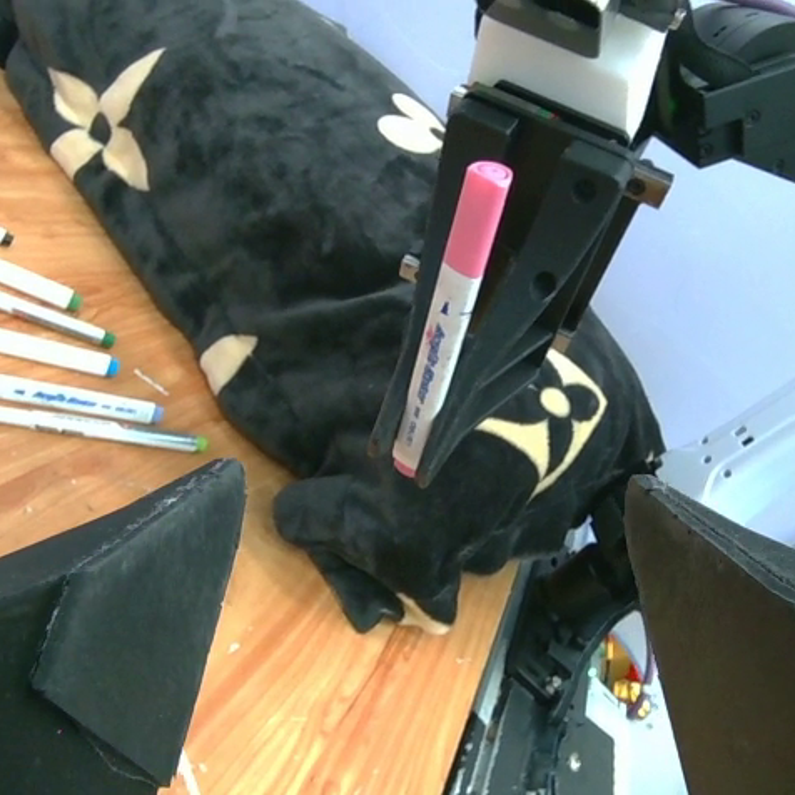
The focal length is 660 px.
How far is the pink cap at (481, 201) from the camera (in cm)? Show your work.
Actual span ≈ 3.1 cm
Opposite edges: (460, 272), (493, 162)
Span in the image = √((493 − 460)² + (272 − 162)²) = 115 px
Distance = focal length × actual span ÷ span in the image = 660 × 3.1 ÷ 115 = 17.8 cm
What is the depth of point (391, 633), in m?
0.412
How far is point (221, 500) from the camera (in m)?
0.134
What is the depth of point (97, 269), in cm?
46.9
